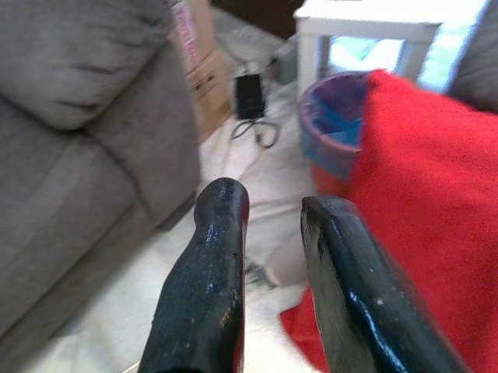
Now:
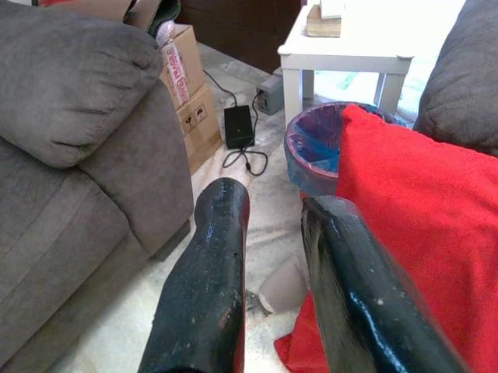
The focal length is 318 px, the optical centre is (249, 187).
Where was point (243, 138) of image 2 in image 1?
[254, 109]
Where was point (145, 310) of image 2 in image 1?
[152, 278]
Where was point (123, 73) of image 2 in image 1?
[130, 29]
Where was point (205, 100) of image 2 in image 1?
[216, 67]
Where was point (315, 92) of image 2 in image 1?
[331, 62]
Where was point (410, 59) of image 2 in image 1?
[437, 26]
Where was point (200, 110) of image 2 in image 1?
[210, 77]
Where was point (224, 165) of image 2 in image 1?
[233, 136]
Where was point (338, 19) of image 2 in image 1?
out of view
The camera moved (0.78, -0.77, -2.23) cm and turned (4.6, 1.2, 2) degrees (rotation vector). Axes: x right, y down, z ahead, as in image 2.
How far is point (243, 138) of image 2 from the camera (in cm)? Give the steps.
In image 1: (254, 109)
Lens distortion: small
Corrected for the turn = (254, 109) rotated by (-4.6, -1.2, -2) degrees = (245, 136)
Parallax in x = 245 − 243 = 2 px, too small to triangulate
Depth by eye ≈ 106.8 cm
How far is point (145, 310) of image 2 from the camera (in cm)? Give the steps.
In image 1: (152, 278)
Lens distortion: small
Corrected for the turn = (152, 278) rotated by (-4.6, -1.2, -2) degrees = (146, 311)
Parallax in x = 146 − 145 = 1 px, too small to triangulate
Depth by eye ≈ 77.4 cm
